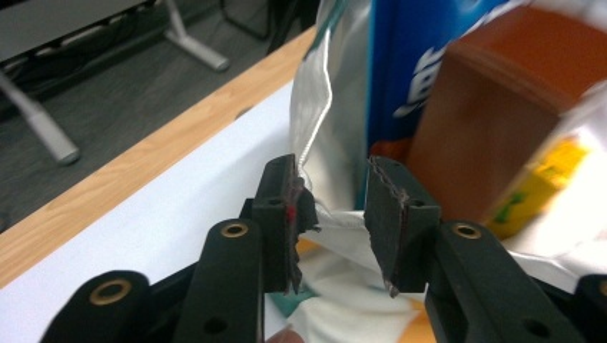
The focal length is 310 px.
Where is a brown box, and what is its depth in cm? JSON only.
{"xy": [521, 67], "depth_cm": 12.1}
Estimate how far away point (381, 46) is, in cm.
14.0
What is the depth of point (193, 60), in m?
1.539
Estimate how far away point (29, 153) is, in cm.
121.4
